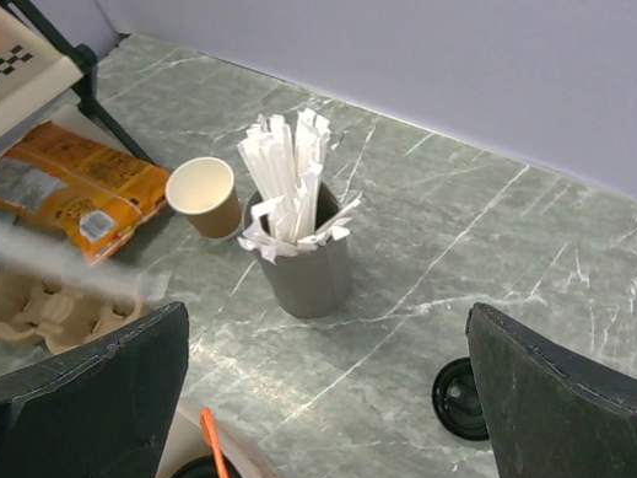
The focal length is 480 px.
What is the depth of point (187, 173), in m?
0.62
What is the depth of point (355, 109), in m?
0.78
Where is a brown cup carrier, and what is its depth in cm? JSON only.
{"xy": [21, 310], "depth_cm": 62.8}
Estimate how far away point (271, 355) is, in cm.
59.2
